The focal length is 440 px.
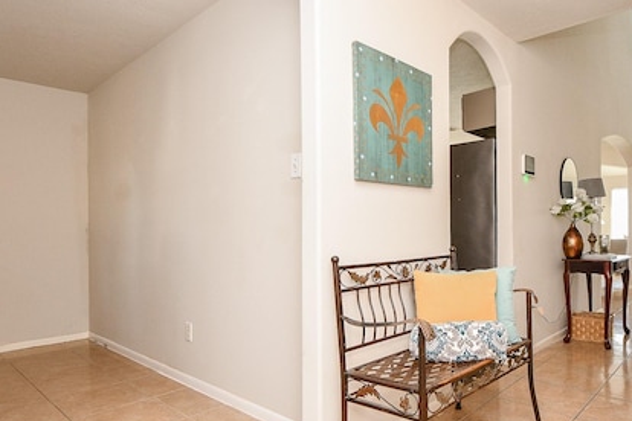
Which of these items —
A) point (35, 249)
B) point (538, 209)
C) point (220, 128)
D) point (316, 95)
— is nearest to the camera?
point (316, 95)

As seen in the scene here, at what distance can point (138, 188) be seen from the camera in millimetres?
3634

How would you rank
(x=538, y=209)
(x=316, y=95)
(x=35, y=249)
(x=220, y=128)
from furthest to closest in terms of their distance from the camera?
(x=35, y=249) → (x=538, y=209) → (x=220, y=128) → (x=316, y=95)

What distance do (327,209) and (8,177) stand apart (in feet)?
12.3

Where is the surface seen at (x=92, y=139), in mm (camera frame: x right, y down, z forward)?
(-2155, -681, 4525)

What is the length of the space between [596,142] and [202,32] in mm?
4125

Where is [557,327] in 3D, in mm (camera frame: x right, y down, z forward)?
(2120, 1023, 3629)

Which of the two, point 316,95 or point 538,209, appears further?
point 538,209

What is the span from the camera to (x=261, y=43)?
2468 millimetres

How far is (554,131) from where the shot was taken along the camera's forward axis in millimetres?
3726

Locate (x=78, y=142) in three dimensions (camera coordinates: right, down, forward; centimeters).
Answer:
(-233, -66, 461)

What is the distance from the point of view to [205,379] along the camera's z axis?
281 cm

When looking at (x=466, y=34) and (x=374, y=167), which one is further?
(x=466, y=34)

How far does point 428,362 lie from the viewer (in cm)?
179

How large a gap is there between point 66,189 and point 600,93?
571 centimetres

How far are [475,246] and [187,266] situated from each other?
199cm

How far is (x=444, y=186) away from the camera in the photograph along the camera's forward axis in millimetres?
2526

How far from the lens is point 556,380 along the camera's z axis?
2670 millimetres

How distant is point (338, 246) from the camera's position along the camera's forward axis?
1880mm

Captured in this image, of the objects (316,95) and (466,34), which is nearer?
(316,95)

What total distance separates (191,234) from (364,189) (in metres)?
1.43

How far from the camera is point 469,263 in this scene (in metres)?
3.08

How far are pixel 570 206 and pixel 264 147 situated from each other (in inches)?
109
